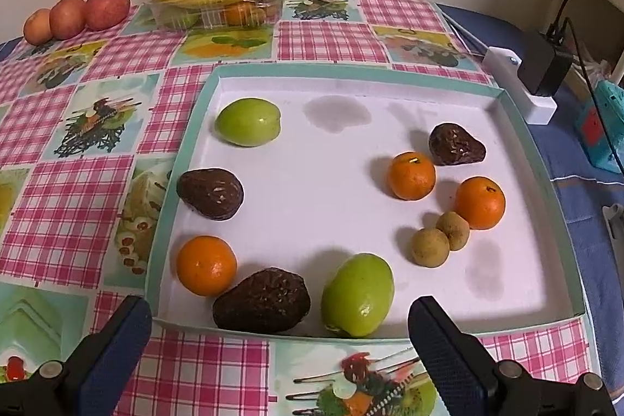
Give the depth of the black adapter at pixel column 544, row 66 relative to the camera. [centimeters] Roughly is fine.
25
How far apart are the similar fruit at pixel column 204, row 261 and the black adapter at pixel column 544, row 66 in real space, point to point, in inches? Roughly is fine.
15
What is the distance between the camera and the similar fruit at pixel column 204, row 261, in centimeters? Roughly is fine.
19
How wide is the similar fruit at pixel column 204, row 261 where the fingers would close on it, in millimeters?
35
